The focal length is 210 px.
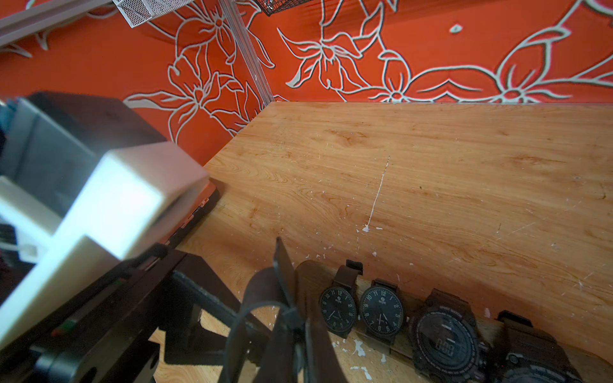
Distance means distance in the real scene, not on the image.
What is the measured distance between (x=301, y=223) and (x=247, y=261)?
120 millimetres

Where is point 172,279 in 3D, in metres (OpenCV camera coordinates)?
(-0.072, 0.049, 0.121)

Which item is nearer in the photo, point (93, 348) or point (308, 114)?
point (93, 348)

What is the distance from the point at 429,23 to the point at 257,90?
605 mm

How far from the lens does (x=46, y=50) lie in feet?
1.412

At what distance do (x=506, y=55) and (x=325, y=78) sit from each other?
0.430 meters

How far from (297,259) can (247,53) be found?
73.1cm

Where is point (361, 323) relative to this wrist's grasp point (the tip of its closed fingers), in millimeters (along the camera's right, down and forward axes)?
(57, 69, 106)

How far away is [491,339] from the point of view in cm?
16.0

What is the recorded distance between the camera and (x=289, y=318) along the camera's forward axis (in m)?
0.080

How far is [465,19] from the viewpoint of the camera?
16.66 inches

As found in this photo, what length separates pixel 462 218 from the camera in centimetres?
32.0

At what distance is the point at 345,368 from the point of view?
0.825ft

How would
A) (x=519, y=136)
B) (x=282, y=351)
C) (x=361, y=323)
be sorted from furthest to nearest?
(x=519, y=136) > (x=361, y=323) > (x=282, y=351)

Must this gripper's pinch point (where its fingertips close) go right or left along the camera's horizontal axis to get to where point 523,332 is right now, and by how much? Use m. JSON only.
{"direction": "right", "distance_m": 0.166}

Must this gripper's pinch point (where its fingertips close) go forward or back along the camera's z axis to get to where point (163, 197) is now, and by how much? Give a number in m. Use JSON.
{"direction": "back", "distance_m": 0.031}

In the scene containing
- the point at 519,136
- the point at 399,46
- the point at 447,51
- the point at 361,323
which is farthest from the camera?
the point at 399,46

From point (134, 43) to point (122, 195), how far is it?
2.268ft

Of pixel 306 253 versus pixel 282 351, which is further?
pixel 306 253

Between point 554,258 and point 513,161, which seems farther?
point 513,161

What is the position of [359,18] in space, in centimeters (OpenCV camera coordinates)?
(14.7, -38.8, 52.9)

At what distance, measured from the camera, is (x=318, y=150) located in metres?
0.550

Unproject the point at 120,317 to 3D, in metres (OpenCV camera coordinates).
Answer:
(-0.076, 0.052, 0.091)

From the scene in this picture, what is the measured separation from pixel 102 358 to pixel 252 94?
868mm

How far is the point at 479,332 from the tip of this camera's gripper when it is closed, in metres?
0.163

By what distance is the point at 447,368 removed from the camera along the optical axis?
158 millimetres

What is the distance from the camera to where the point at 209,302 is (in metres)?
0.123
